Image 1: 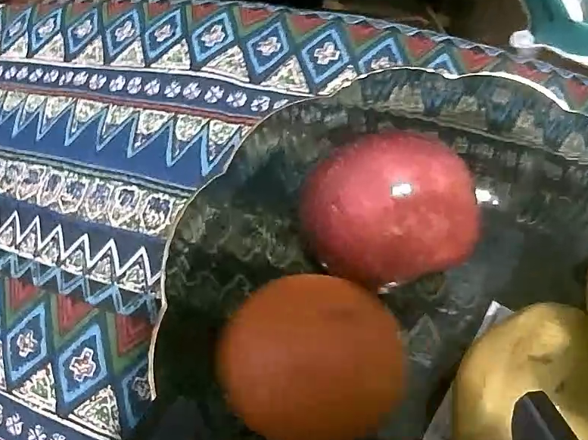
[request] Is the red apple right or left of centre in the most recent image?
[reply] right
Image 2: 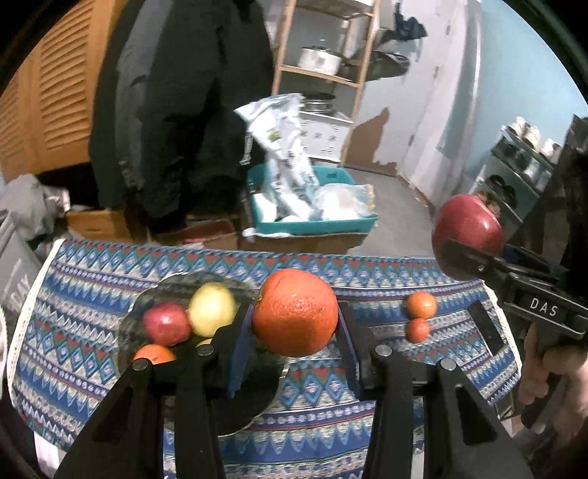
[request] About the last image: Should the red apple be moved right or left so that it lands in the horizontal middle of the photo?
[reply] right
